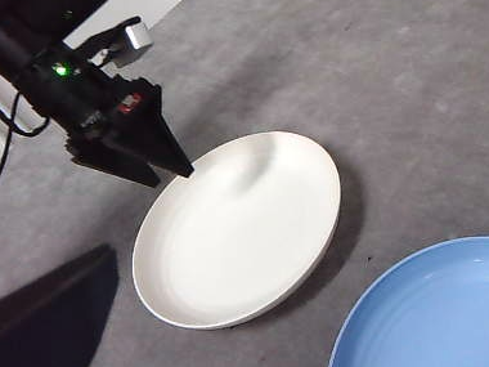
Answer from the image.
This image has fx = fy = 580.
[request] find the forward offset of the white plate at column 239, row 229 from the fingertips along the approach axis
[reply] 34.9 cm
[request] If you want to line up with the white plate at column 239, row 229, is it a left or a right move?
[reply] Left
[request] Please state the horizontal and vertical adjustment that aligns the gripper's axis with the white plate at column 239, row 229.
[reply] Left by 8.1 cm, then down by 20.9 cm
